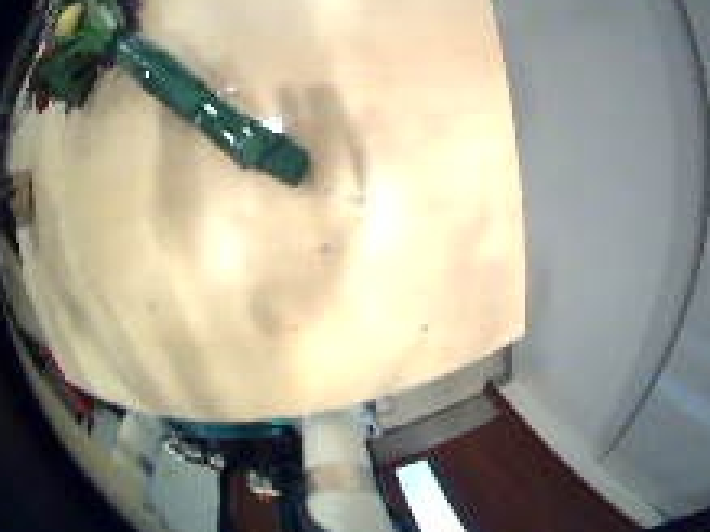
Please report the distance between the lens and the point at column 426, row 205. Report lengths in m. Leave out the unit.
0.258
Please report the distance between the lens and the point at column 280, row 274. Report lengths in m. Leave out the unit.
0.274
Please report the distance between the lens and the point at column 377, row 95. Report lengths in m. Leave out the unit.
0.209
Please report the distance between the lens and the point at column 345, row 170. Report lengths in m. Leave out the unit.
0.237
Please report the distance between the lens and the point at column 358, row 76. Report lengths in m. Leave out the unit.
0.201
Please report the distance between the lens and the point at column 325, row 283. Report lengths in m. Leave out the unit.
0.282
